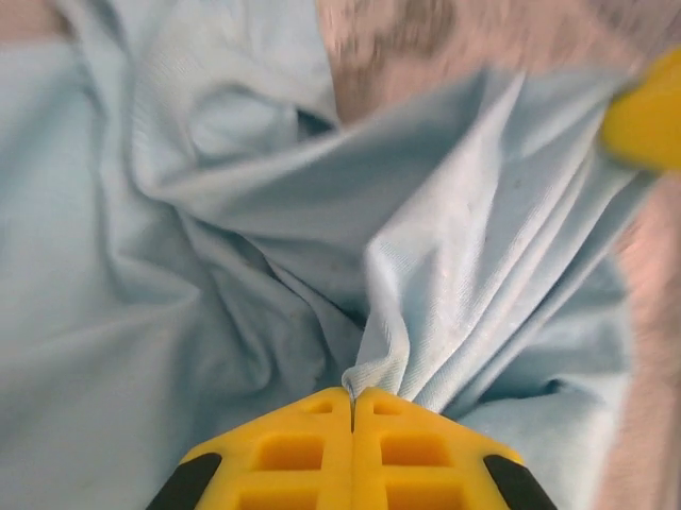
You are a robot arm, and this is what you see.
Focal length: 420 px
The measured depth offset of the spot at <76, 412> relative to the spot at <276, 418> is 7.4 cm.
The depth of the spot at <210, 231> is 18.1 cm.
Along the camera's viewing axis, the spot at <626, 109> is 13.1 cm out.
